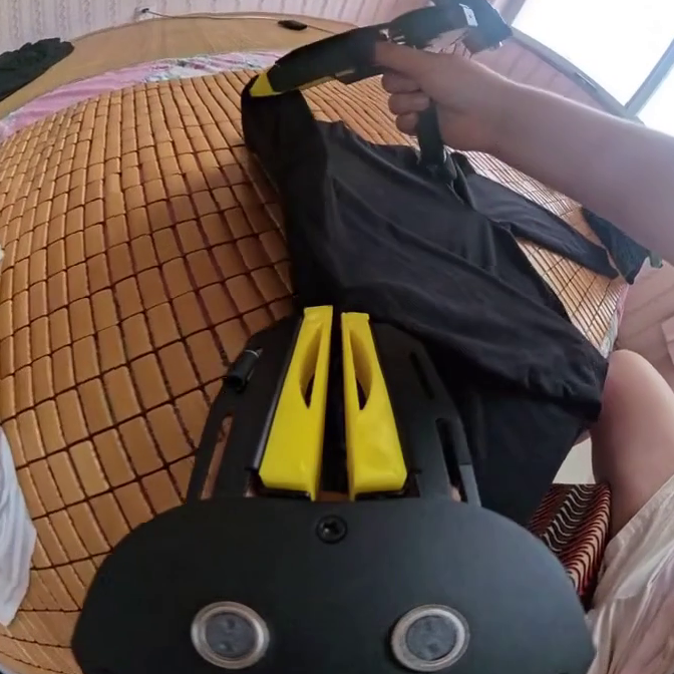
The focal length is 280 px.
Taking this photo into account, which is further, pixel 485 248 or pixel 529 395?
pixel 485 248

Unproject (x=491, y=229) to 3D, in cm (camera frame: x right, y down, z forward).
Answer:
(25.5, -17.2, 39.9)

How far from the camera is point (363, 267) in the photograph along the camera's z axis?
30.4 cm

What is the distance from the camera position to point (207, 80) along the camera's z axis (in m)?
0.41

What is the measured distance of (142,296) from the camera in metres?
0.23

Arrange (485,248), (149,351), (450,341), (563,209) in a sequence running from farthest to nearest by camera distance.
(563,209) → (485,248) → (450,341) → (149,351)

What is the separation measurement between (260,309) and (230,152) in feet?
0.84

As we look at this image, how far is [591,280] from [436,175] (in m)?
0.45

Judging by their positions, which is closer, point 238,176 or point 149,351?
point 149,351

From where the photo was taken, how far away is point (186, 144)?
31.4 cm

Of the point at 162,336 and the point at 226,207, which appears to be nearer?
the point at 162,336

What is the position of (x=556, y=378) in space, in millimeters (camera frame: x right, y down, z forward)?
(288, 62, 307)

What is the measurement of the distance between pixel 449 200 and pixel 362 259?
228 millimetres

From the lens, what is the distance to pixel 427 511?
2.05 inches

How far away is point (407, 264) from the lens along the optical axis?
1.066ft

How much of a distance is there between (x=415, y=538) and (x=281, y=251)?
28.3cm

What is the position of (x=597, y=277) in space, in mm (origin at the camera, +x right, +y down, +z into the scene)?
(640, -128, 504)

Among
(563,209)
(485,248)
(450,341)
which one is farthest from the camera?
(563,209)

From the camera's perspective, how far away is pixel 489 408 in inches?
10.83

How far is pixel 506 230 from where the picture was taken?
0.40 meters

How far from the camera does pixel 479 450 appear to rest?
0.826ft

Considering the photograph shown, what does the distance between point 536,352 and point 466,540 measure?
0.36 meters

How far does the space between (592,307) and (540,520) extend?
424 mm
